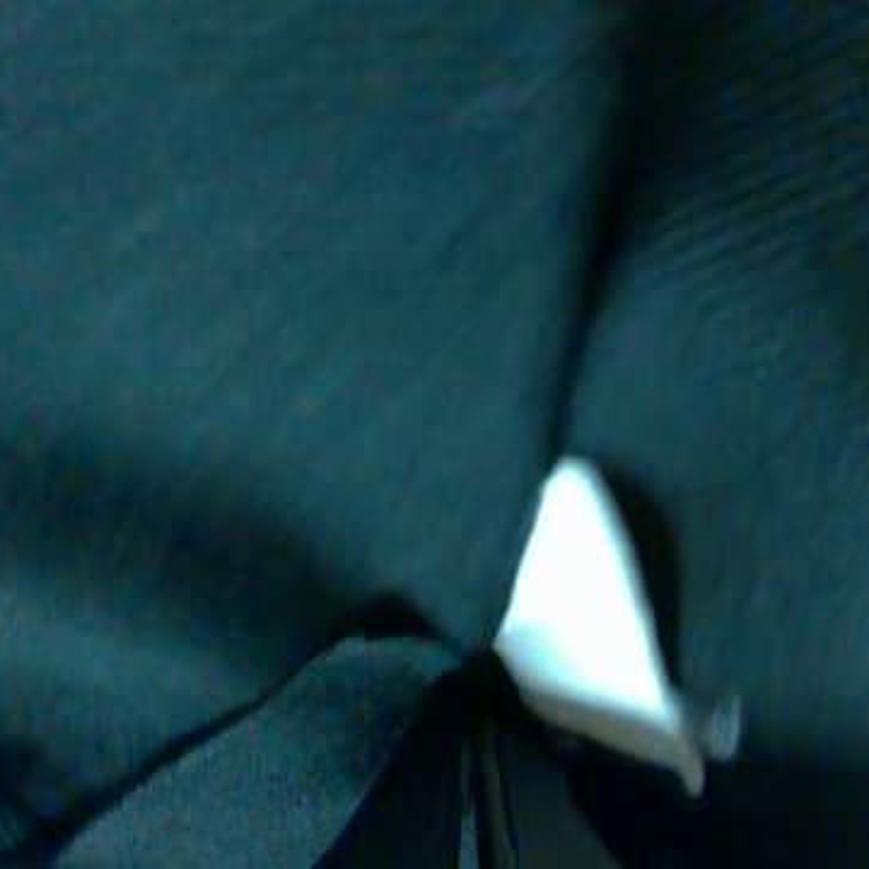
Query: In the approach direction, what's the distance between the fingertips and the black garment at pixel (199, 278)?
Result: 1.0 centimeters
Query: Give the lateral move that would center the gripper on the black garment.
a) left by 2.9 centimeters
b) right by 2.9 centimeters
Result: a
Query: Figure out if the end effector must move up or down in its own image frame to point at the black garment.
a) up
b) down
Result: a
